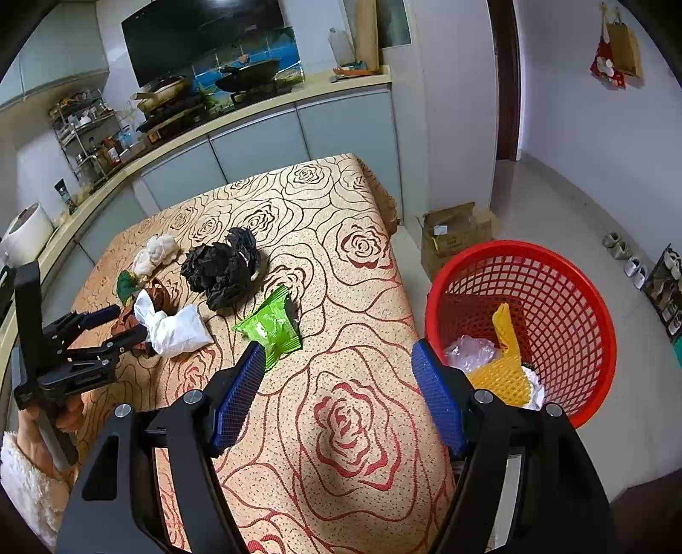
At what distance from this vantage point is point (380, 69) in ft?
2.601

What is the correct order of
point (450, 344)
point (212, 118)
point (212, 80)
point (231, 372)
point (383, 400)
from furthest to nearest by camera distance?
point (212, 80) > point (212, 118) > point (450, 344) > point (383, 400) > point (231, 372)

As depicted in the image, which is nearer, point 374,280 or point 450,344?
point 374,280

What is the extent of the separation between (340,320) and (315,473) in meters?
0.124

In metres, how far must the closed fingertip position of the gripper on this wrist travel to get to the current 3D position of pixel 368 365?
0.067

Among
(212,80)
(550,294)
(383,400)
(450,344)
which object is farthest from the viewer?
(212,80)

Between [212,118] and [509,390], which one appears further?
[212,118]

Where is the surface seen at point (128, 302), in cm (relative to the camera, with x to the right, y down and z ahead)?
(-27.9, 3.0, 26.5)

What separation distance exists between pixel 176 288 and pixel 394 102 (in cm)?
100.9

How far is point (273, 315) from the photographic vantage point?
0.674 feet

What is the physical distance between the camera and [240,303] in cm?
25.4

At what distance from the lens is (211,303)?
0.227m

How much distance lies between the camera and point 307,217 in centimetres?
33.3

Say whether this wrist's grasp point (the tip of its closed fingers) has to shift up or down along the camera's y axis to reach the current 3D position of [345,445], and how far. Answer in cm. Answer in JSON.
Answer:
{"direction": "down", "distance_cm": 7.3}

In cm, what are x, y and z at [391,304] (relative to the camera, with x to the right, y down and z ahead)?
(4.5, 2.1, 21.9)

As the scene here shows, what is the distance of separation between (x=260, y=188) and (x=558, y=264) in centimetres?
46.8

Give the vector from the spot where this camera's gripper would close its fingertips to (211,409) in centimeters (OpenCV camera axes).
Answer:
(-4.2, 0.6, -5.9)

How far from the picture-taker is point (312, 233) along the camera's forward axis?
1.010 feet

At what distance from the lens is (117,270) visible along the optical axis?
38.1cm

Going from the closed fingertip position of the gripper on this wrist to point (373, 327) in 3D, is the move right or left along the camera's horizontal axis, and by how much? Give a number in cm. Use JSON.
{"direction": "right", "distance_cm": 2.6}

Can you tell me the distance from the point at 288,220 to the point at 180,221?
264 millimetres

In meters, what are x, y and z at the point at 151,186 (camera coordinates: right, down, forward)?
(-0.825, -0.411, 0.886)

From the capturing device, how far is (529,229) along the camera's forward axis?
45.45 inches

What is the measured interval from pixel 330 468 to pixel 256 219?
32.7cm

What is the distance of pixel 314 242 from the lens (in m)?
0.296

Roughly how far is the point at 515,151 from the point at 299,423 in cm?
246.6

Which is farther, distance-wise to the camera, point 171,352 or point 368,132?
point 368,132
